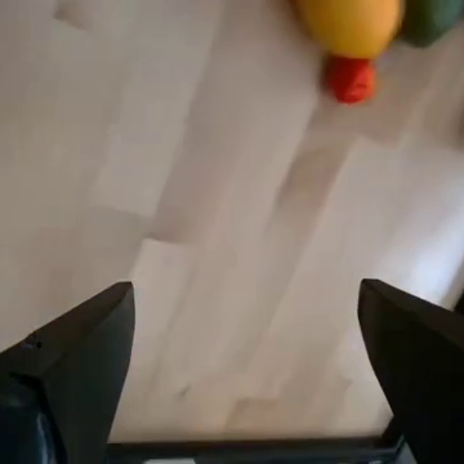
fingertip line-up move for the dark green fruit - right: 5.5 inches / up: 3.5 inches
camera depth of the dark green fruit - 10.9 inches
